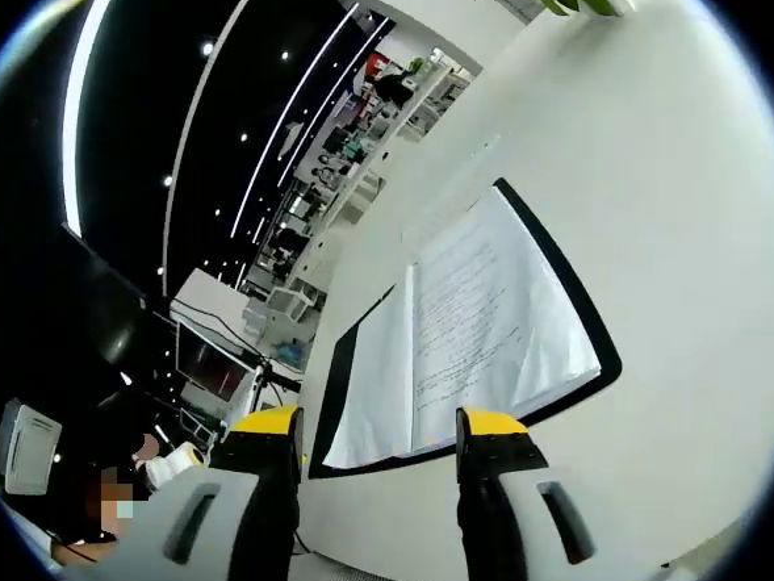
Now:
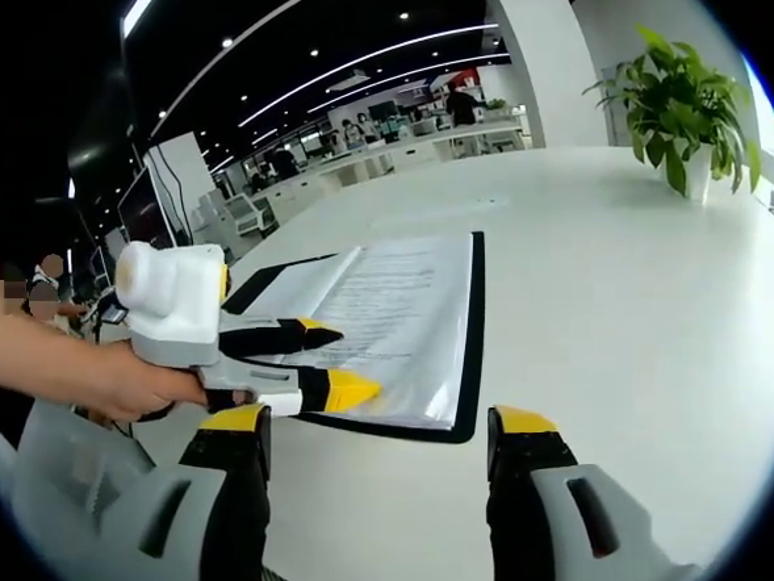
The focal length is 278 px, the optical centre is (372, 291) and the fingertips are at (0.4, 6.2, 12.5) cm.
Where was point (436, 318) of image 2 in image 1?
[522, 281]
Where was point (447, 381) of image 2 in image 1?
[572, 331]
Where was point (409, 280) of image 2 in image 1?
[475, 265]
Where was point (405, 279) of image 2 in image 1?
[471, 266]
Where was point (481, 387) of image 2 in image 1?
[601, 316]
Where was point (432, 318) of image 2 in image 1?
[517, 283]
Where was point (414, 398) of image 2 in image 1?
[551, 367]
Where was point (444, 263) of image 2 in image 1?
[493, 229]
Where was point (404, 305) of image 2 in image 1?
[486, 290]
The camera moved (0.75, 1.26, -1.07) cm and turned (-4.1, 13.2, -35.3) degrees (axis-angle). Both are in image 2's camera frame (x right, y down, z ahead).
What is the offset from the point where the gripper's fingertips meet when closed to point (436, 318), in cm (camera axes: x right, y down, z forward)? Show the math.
Match in image 1: (522, 281)
Lens distortion: too large to triangulate
Depth by eye ≈ 25.5 cm
Right of the camera ≈ 6.0 cm
Down from the camera ≈ 2.6 cm
Offset = (right, down, depth) − fingertips = (6.0, 2.6, 25.5) − (0.4, 6.2, 12.5) = (5.6, -3.6, 13.0) cm
Between the fingers? no
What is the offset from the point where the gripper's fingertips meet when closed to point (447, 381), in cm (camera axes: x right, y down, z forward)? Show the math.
Match in image 1: (572, 331)
Lens distortion: too large to triangulate
Depth by eye ≈ 19.1 cm
Right of the camera ≈ 5.5 cm
Down from the camera ≈ 6.6 cm
Offset = (right, down, depth) − fingertips = (5.5, 6.6, 19.1) − (0.4, 6.2, 12.5) = (5.1, 0.4, 6.6) cm
Between the fingers? no
